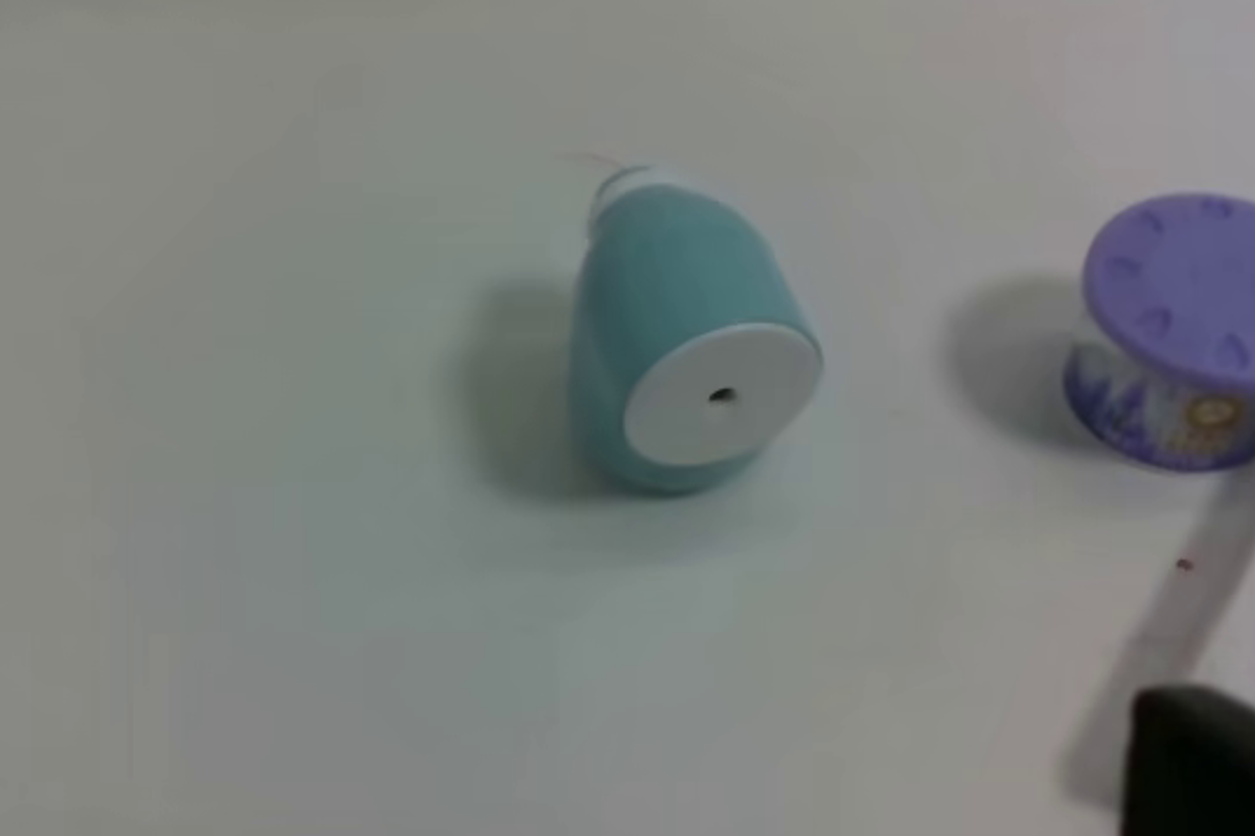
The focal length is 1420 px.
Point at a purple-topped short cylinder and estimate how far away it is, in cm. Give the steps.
Position in the image: (1164, 357)
Endpoints: (1162, 197), (1162, 467)
Apparent size = 467 - 197 = 270 px
Physical size ≈ 8.2 cm
Depth = focal length × physical size / apparent size = 1420 × 8.2 / 270 = 43.1 cm
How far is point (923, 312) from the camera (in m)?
0.500
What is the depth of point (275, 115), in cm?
59.7
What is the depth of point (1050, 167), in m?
0.545
